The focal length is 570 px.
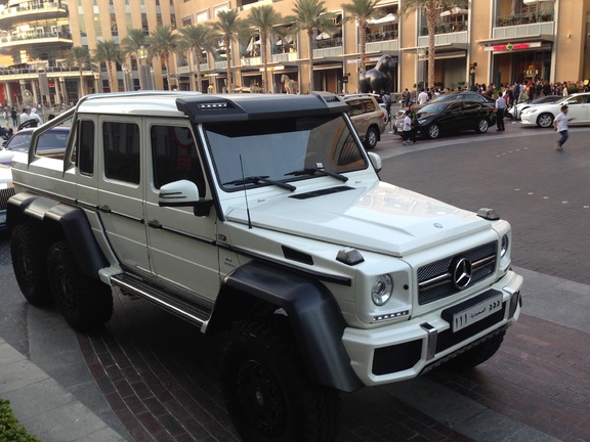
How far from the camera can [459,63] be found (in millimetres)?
45955

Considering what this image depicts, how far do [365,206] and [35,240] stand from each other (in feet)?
12.9

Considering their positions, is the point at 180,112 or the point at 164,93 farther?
the point at 164,93

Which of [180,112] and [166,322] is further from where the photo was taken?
[166,322]

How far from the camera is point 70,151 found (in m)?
5.73

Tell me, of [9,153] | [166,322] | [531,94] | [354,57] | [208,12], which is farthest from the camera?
[208,12]

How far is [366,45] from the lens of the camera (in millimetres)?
50586

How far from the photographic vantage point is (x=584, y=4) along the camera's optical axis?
123ft

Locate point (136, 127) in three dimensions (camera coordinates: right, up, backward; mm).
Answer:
(-1326, 785, -4749)

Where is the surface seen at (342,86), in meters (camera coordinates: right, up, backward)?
(4.68, 13.24, -55.80)

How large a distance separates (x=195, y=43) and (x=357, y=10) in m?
27.3

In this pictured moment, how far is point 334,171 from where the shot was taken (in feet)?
15.5

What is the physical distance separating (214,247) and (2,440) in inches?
68.8

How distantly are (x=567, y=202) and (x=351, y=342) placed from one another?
9.36 metres

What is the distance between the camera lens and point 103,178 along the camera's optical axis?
5.20 metres

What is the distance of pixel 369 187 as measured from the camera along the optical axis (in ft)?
15.5

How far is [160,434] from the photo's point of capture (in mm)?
4047

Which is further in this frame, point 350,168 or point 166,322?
point 166,322

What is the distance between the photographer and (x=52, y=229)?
6119mm

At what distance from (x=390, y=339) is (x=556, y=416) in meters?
1.76

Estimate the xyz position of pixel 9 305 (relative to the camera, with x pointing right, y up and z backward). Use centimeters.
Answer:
(-345, -102, -684)

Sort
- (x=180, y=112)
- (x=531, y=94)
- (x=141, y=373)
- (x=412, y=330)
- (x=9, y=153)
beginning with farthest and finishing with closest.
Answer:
(x=531, y=94) → (x=9, y=153) → (x=141, y=373) → (x=180, y=112) → (x=412, y=330)

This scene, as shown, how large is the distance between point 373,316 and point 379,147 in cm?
1942
